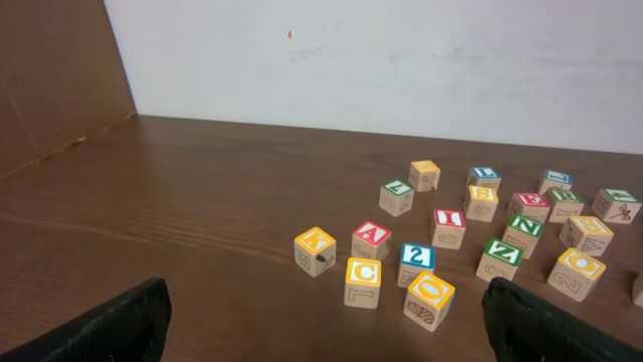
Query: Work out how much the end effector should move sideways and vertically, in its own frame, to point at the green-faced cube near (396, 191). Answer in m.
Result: 0.086 m to the right, 0.110 m down
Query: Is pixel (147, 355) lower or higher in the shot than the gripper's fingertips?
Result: lower
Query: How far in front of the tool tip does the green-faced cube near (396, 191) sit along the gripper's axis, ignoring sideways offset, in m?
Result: 0.274 m
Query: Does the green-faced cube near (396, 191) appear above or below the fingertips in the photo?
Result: above
